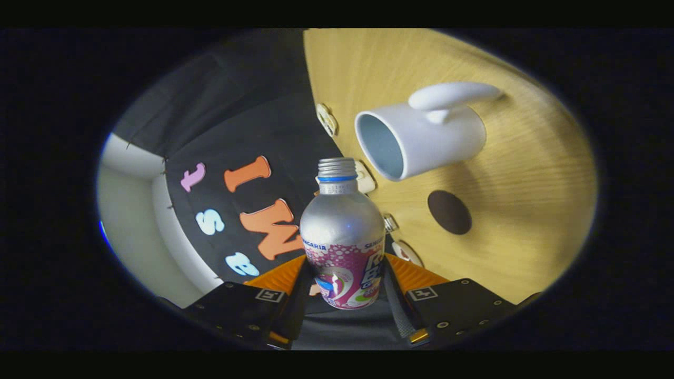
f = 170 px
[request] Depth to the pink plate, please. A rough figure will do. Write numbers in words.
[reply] can't see any pink plate
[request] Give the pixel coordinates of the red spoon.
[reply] not in view
